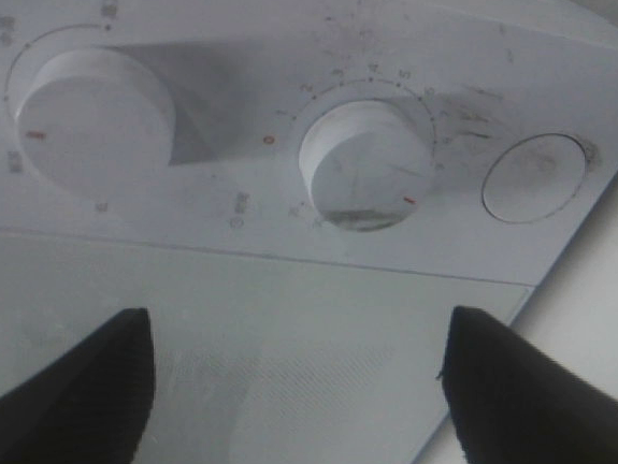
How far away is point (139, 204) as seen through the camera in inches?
6.47

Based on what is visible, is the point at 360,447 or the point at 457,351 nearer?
the point at 457,351

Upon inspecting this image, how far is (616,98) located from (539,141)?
25 millimetres

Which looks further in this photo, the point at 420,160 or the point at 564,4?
the point at 564,4

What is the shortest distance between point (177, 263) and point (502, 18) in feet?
0.41

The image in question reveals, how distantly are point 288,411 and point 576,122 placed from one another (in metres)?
0.17

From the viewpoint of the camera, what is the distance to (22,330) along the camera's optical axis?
190mm

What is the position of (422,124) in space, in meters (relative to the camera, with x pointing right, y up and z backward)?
(0.034, 0.033, -0.162)

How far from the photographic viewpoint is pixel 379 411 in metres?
0.26

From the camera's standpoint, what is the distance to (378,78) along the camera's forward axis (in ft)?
0.49

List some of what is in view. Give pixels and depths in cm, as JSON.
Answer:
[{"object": "numbered dial", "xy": [367, 164], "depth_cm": 14.8}, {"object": "round button", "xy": [533, 177], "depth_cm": 18.2}]

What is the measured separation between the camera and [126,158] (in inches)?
5.37

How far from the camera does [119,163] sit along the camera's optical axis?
0.450ft

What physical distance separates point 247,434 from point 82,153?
0.17m

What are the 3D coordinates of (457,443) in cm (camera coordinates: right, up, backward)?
(7.6, -10.8, -28.4)

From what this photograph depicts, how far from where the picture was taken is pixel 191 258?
18.1 centimetres

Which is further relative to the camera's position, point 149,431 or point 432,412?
point 432,412

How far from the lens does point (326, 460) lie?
0.28 metres
